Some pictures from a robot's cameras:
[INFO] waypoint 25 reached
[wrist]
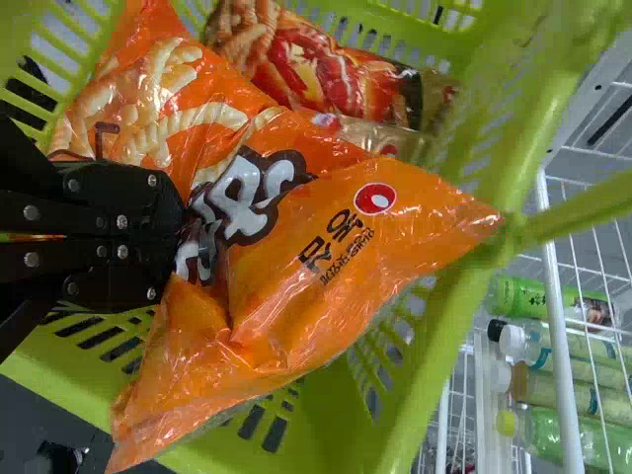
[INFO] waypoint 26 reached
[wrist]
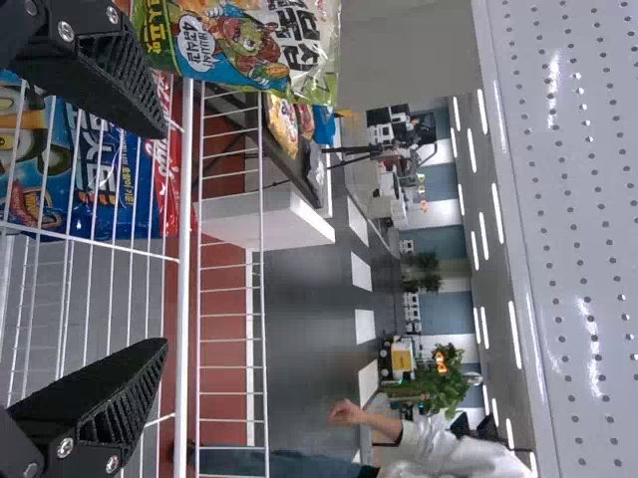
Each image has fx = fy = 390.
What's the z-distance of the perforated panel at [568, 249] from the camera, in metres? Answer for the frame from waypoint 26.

Its depth is about 0.341 metres.

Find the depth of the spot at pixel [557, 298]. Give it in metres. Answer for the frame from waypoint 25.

Maybe 0.326 metres.

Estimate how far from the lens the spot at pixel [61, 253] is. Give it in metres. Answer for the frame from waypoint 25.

0.113 metres from the camera.

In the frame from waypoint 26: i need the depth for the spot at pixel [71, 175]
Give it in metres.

Around 0.395 metres.

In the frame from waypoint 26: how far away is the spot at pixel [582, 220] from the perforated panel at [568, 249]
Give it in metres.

That's roughly 0.029 metres.

